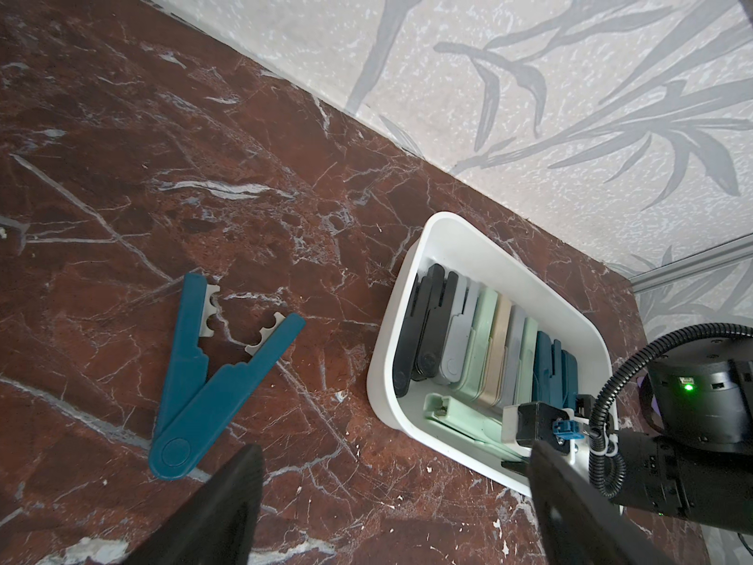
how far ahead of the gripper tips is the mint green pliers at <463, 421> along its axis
Still 153 millimetres.
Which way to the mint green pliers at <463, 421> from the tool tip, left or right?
right
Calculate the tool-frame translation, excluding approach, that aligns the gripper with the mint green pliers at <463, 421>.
It's 66 millimetres to the right and 163 millimetres down in the gripper's frame.
